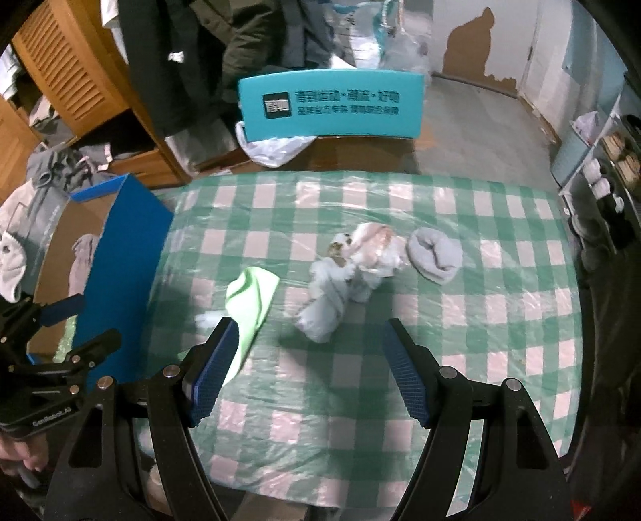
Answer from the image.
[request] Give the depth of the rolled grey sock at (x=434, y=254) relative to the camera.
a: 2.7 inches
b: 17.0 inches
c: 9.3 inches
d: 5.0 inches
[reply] c
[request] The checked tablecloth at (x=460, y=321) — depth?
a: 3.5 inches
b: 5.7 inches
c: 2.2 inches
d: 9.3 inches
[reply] d
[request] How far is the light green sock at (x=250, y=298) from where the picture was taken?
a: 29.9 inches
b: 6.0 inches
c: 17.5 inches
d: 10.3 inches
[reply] d
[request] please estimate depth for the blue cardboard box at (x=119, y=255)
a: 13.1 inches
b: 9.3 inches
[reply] b
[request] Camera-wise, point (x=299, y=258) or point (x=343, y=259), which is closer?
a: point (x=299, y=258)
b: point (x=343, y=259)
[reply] b
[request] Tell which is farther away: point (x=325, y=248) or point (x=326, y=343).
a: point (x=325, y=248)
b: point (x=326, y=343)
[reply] a
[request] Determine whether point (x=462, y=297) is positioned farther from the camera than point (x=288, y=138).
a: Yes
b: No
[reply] b
